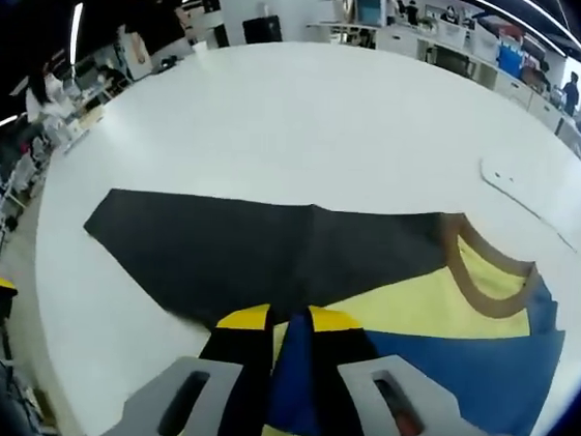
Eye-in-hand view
Input: From this vantage point, how far off is the table at pixel (303, 118) in millimeters?
Output: The table at pixel (303, 118) sits about 304 millimetres away.
Input: From this vantage point, how far off is the point at (142, 284) in millimeters?
Output: The point at (142, 284) sits about 176 millimetres away.
Input: From this vantage point, how far off is the dark grey sleeve at pixel (232, 248) in millimeters?
Output: The dark grey sleeve at pixel (232, 248) sits about 190 millimetres away.
Input: From this vantage point, how far off is the point at (158, 252) in millimeters?
Output: The point at (158, 252) sits about 196 millimetres away.
